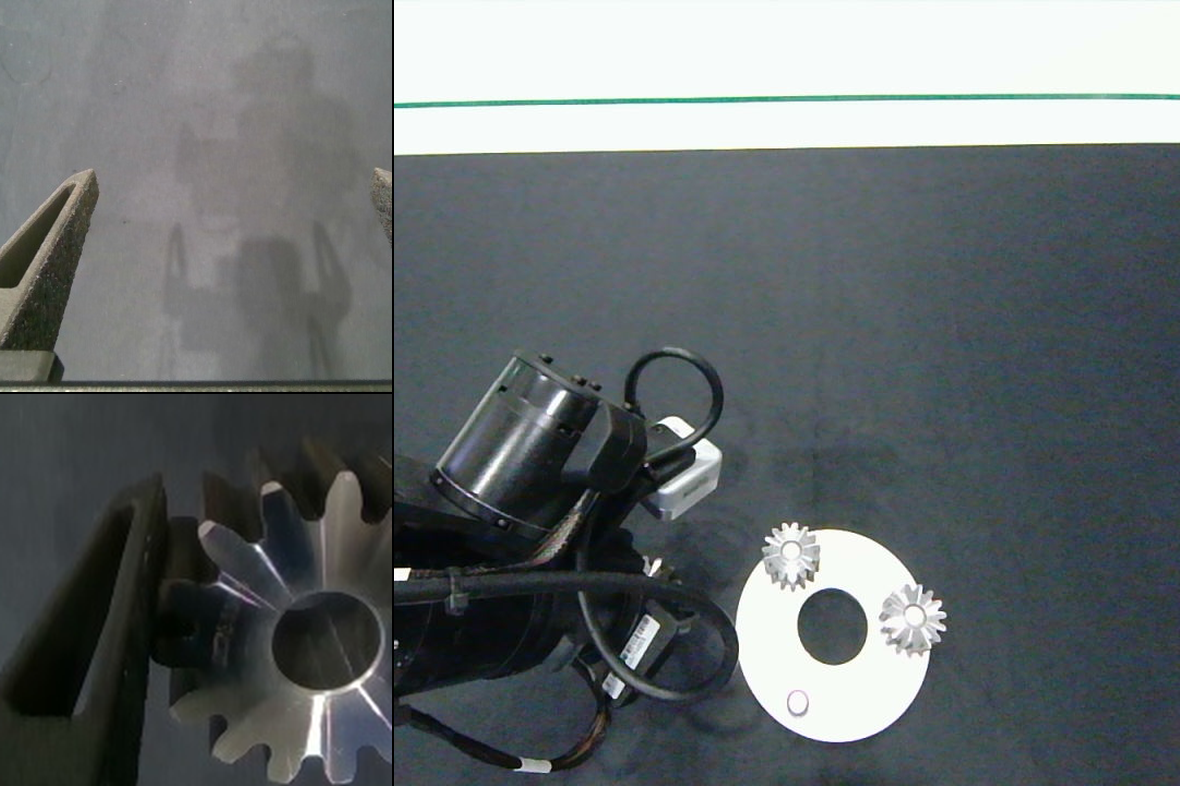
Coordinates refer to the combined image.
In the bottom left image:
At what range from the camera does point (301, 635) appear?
107mm

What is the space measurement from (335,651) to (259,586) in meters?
0.01

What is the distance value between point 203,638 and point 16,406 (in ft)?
0.24

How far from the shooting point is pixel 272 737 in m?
0.11

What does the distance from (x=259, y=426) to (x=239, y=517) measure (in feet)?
0.16

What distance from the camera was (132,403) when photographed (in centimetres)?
14.9

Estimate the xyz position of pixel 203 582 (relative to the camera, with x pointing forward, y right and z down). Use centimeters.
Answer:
(10.6, 0.1, -0.1)

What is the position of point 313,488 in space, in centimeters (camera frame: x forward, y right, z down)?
(10.9, 1.8, -1.6)

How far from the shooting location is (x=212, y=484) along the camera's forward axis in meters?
0.12

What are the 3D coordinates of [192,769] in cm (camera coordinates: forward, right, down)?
(19.0, 0.0, 4.5)

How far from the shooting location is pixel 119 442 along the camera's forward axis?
0.15 metres

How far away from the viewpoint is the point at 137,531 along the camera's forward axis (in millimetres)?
104

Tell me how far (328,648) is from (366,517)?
20mm

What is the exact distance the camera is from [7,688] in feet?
0.27

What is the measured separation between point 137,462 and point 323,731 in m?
0.07

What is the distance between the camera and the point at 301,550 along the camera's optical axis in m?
0.10

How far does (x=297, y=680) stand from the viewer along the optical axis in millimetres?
108

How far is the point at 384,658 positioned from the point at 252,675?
0.065 feet
